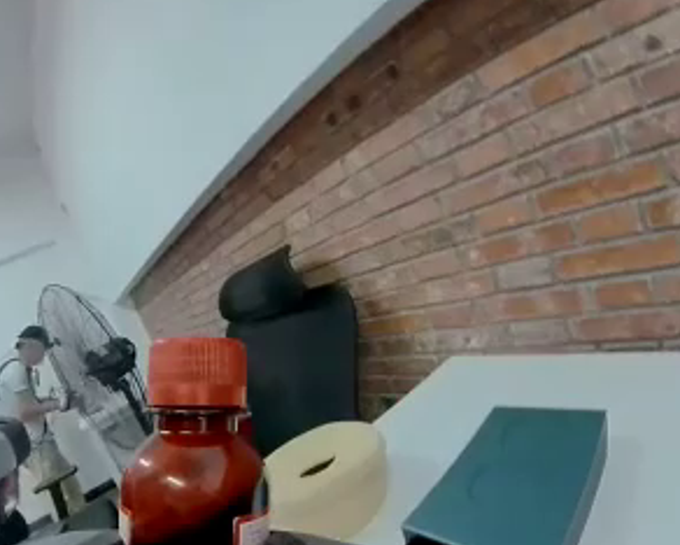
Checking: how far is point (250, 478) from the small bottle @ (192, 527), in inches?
0.8
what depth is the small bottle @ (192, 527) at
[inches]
2.6
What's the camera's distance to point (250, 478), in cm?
8.1
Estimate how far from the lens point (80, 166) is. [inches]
74.7
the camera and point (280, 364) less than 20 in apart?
no
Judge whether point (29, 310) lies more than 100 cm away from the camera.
yes
